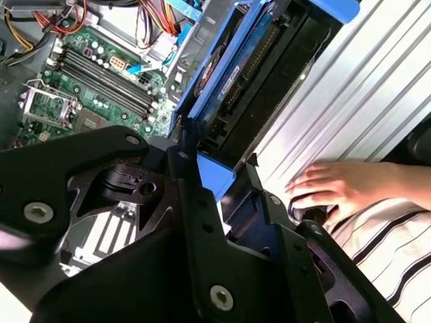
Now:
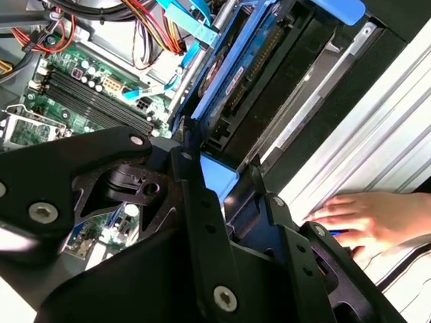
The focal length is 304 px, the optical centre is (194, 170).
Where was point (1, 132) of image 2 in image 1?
[21, 103]
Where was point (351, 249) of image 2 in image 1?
[328, 211]
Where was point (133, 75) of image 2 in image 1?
[135, 54]
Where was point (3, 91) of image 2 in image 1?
[23, 68]
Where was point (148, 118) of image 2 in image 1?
[149, 92]
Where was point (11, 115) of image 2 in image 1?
[31, 88]
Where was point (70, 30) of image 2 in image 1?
[82, 15]
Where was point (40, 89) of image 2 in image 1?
[56, 65]
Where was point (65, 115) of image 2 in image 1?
[76, 89]
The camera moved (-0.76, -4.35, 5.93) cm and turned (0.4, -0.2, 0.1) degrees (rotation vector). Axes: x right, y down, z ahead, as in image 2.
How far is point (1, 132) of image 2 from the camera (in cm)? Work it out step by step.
In image 1: (21, 103)
Lens distortion: small
Corrected for the turn = (21, 103) rotated by (-0.4, 0.2, -0.1) degrees = (23, 106)
Shift in y = 106 − 132 = -26 px
Pixels from centre = 106 − 170 = -64 px
Depth = (focal length × move down − pixels from centre × move ahead) ÷ shift = (304 × (-4.35) − (-64) × 5.93) ÷ (-26) = (-1322.4 − (-379.52)) ÷ (-26) = -942.88 ÷ (-26) = 36.3 cm
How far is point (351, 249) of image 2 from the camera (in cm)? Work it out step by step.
In image 1: (328, 211)
Lens distortion: small
Corrected for the turn = (328, 211) rotated by (-0.4, 0.2, -0.1) degrees = (329, 213)
Shift in y = 213 − 249 = -36 px
Pixels from centre = 213 − 170 = 43 px
Depth = (focal length × move down − pixels from centre × move ahead) ÷ shift = (304 × (-4.35) − 43 × 5.93) ÷ (-36) = (-1322.4 − 254.99) ÷ (-36) = -1577.39 ÷ (-36) = 43.8 cm
